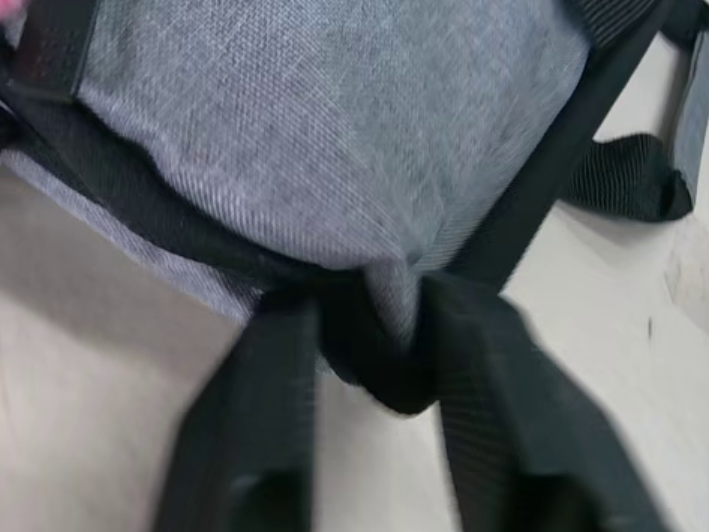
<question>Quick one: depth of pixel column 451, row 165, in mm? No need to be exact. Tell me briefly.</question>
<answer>Roughly 105 mm.</answer>
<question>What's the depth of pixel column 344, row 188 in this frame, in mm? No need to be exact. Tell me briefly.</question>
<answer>Around 84 mm.</answer>
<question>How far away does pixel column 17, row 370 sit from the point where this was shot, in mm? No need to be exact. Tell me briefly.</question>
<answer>It's 100 mm away.</answer>
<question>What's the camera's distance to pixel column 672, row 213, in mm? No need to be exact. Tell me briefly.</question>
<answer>I'd say 182 mm.</answer>
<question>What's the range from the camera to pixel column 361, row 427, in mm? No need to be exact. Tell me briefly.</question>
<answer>I'd say 115 mm.</answer>
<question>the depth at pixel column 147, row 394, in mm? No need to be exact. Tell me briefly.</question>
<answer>Close to 106 mm.</answer>
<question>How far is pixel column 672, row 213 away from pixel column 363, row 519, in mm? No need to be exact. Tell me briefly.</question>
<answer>~134 mm</answer>
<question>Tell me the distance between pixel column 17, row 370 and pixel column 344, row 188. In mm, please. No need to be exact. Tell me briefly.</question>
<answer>It comes to 66 mm.</answer>
